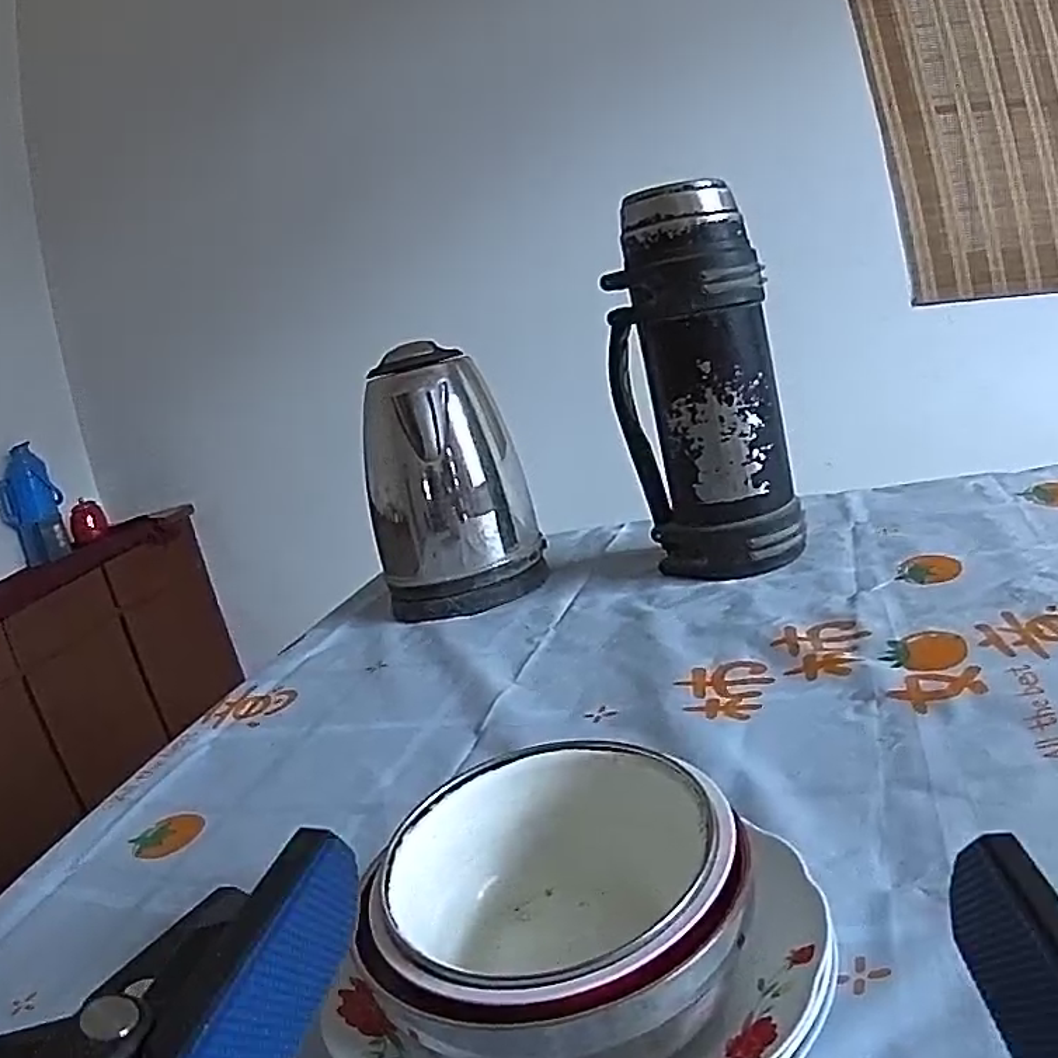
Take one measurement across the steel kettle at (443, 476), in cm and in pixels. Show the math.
Real size ≈ 15.1 cm
Edges: (365, 491), (521, 463)
Size in pixels = √((521 − 365)² + (491 − 463)²) = 158 px
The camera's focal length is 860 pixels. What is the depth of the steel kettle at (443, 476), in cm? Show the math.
Depth = focal length × real size ÷ size in pixels = 860 × 15.1 ÷ 158 = 82.2 cm
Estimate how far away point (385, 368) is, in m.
0.748
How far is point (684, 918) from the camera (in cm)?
22.1
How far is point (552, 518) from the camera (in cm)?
218.4
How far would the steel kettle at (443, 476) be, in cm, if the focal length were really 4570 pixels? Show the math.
Depth = focal length × real size ÷ size in pixels = 4570 × 15.1 ÷ 158 = 436.8 cm
